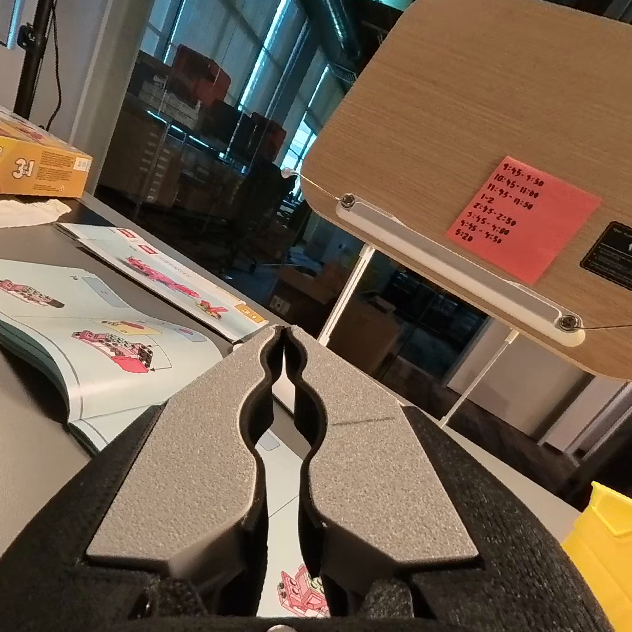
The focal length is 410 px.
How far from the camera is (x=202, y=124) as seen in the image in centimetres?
390.6

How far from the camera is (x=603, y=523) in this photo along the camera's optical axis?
198mm

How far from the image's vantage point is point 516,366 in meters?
3.778

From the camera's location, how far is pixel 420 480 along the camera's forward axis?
76 mm

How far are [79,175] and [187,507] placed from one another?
0.620 metres

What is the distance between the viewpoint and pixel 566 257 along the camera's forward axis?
1.076ft

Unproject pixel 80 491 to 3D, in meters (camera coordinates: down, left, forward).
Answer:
(0.033, 0.043, 0.069)

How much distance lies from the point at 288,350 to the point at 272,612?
12.1 cm

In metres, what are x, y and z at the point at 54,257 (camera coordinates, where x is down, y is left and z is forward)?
(-0.051, 0.242, 0.369)

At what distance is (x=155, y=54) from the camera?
3681 mm

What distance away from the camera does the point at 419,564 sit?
6.1 centimetres

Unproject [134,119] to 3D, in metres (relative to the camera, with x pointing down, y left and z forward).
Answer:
(-1.569, 1.518, 3.506)

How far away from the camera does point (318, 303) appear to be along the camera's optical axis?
306.7 centimetres

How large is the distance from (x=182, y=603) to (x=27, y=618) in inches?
0.84

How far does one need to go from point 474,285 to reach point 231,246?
13.643 feet

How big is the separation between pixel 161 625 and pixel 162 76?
427.2 centimetres

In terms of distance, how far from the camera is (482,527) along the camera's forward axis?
67 millimetres
